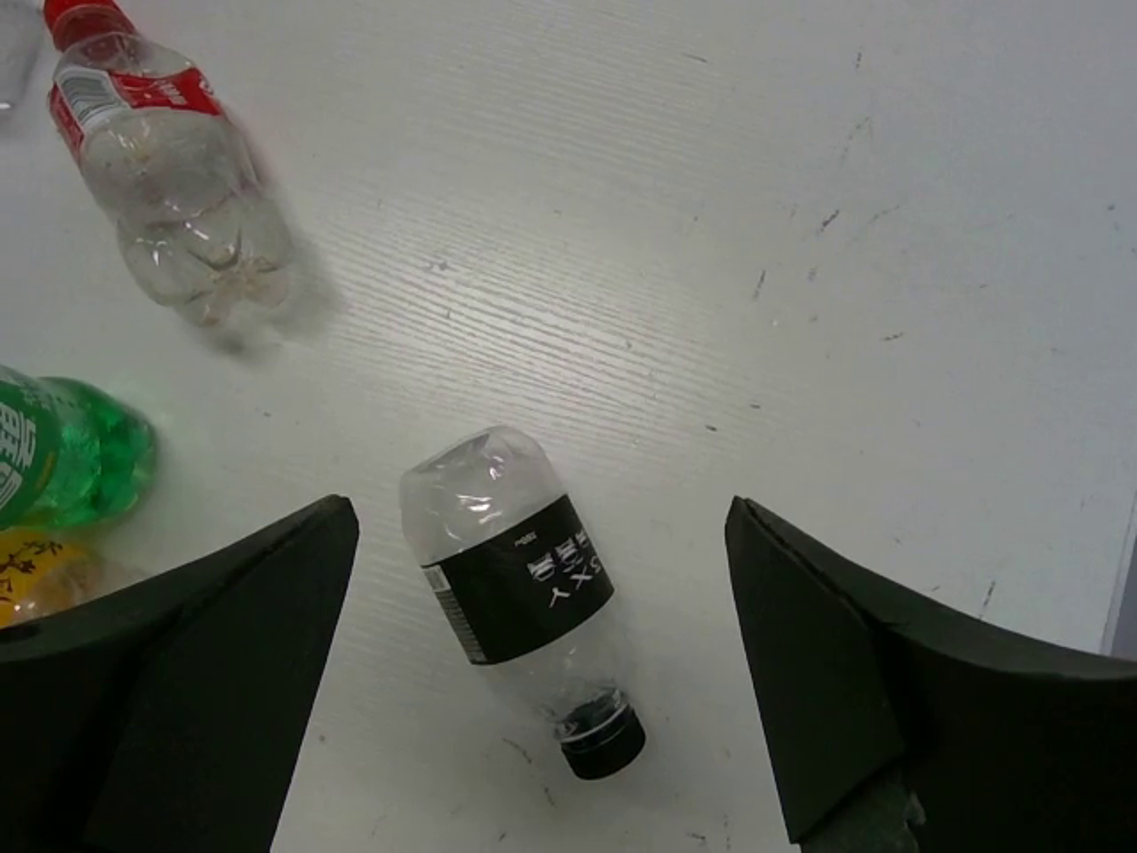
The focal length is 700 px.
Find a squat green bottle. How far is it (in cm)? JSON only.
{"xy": [77, 452], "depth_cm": 25.4}
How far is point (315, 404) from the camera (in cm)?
30.8
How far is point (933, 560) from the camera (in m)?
0.303
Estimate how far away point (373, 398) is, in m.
0.309
